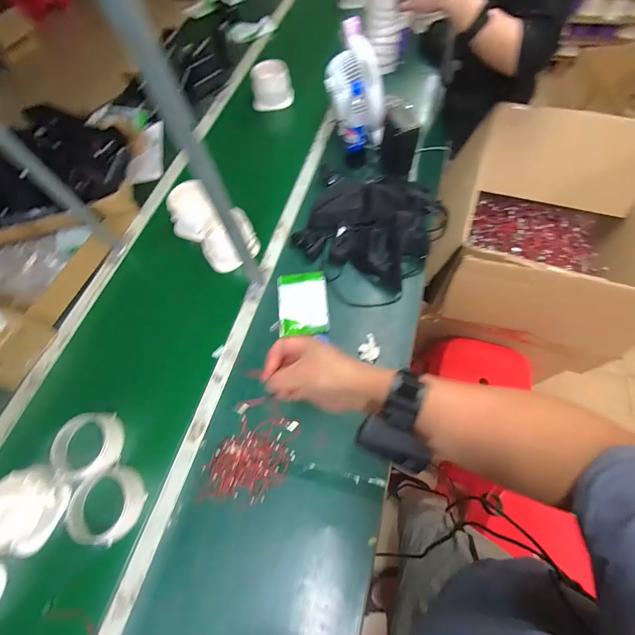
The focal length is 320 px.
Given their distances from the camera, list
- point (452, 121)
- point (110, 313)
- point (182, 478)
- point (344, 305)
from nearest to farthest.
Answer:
point (182, 478) < point (344, 305) < point (110, 313) < point (452, 121)

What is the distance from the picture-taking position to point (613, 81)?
1.481 meters

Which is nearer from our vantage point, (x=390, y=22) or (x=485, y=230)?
(x=485, y=230)

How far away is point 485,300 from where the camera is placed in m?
0.767

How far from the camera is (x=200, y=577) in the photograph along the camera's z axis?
0.567m

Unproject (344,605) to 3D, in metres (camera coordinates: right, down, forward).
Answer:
(0.046, 0.502, 0.553)

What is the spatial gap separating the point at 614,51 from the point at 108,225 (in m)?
2.293

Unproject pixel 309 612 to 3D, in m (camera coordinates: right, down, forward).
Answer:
(-0.014, 0.520, 0.561)

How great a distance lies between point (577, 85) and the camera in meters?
1.551

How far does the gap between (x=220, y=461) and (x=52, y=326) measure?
58.4 cm

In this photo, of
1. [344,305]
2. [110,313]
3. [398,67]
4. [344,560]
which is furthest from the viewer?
[398,67]

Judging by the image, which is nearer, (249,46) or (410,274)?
(410,274)

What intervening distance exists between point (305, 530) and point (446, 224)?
794mm

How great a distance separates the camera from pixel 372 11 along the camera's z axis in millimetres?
1130

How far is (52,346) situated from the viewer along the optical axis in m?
0.800

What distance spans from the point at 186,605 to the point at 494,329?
94.4 cm

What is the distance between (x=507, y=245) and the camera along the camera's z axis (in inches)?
37.66

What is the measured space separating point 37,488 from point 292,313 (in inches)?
24.88

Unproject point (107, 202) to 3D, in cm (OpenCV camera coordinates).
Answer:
(-58.4, -31.9, 88.3)

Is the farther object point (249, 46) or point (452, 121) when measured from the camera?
point (249, 46)

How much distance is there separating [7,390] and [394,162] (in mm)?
1217

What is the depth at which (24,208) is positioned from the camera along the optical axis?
0.876 meters

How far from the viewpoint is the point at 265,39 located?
4.617 ft
